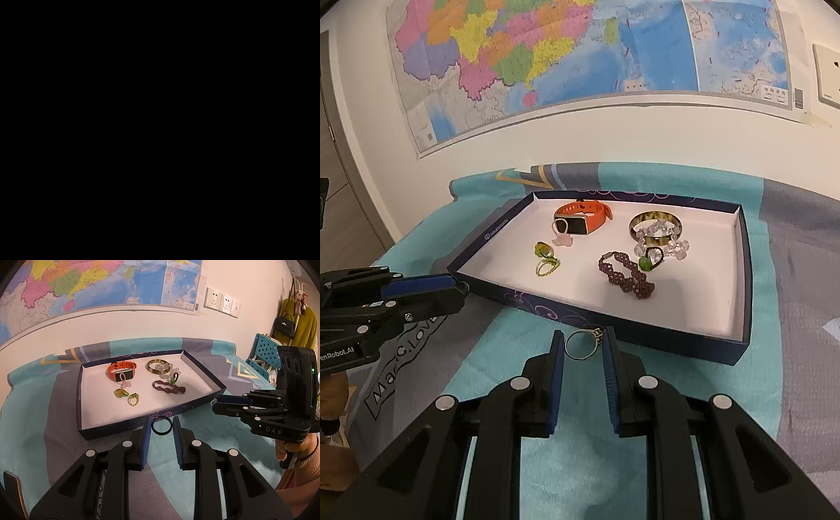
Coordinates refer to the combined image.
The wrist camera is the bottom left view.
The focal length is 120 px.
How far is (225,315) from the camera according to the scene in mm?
431

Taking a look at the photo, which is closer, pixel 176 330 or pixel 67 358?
pixel 67 358

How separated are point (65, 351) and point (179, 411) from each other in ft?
1.156

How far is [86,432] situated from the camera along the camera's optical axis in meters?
0.141

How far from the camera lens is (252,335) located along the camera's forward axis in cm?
60.4

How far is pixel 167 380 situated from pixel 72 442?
0.778ft

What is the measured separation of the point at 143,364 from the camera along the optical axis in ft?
1.063

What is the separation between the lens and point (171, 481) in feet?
0.434

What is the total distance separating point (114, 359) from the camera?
0.941 feet

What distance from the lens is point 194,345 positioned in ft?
1.493

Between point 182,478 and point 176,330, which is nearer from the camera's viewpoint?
point 182,478

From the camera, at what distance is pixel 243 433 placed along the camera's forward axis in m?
0.197

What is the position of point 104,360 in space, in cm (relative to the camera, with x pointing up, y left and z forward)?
(7.1, 14.0, 27.6)

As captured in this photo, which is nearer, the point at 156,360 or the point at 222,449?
the point at 222,449

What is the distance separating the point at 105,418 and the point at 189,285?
1.500 ft

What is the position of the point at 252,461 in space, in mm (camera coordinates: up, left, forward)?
(-134, -169, 149)

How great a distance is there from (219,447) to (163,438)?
3.90 inches
